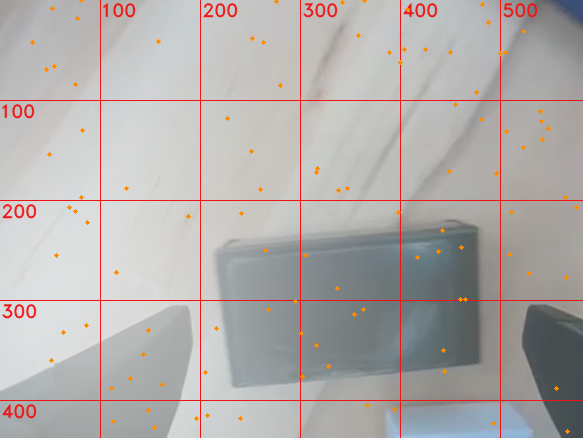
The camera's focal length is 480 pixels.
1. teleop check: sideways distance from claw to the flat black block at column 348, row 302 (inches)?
Left by 0.1 inches
